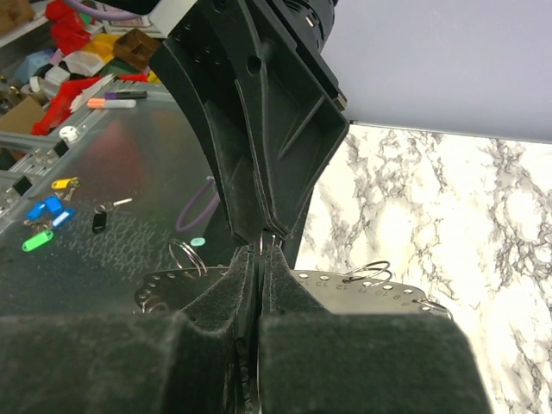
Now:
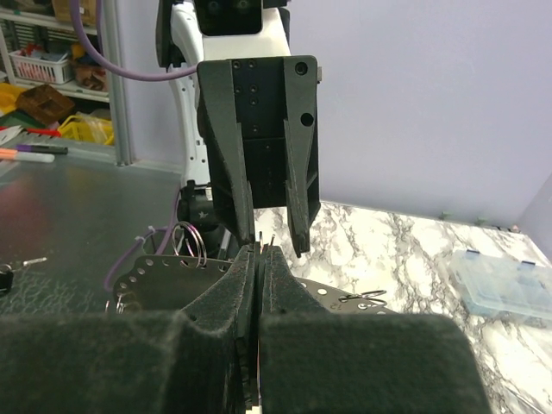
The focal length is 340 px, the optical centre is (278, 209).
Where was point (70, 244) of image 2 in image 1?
[150, 185]
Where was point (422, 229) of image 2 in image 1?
[538, 157]
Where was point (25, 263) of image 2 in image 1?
[115, 204]
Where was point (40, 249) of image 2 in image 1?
[127, 191]
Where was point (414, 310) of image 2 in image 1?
[511, 255]
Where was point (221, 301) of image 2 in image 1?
on the gripper
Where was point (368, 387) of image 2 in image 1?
on the gripper
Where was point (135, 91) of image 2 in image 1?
hidden
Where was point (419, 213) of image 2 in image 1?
[536, 137]
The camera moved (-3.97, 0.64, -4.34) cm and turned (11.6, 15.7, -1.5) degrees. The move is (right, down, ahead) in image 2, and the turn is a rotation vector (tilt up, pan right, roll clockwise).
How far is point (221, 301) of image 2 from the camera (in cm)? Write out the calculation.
Match in image 1: it moves with the camera, so can't triangulate
Estimated depth ≈ 8.4 cm
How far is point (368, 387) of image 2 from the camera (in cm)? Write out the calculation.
Match in image 1: it moves with the camera, so can't triangulate
Estimated depth ≈ 2.8 cm
